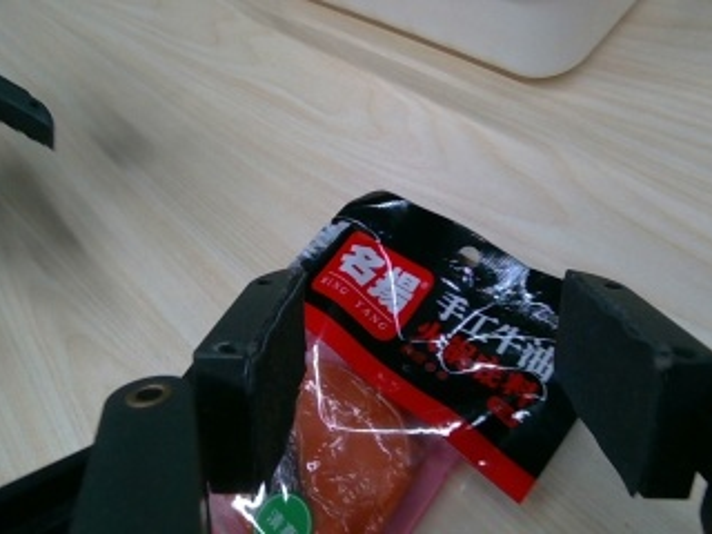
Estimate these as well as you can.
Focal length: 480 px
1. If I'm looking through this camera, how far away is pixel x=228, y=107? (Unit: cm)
Looks like 27 centimeters.
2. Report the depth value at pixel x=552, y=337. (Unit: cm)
15 centimeters, roughly.
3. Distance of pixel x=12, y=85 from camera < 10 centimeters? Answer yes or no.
no
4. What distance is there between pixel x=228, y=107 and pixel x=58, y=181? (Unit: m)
Close to 0.11 meters.
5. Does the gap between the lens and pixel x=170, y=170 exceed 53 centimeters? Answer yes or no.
no
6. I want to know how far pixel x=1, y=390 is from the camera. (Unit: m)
The depth is 0.23 meters.
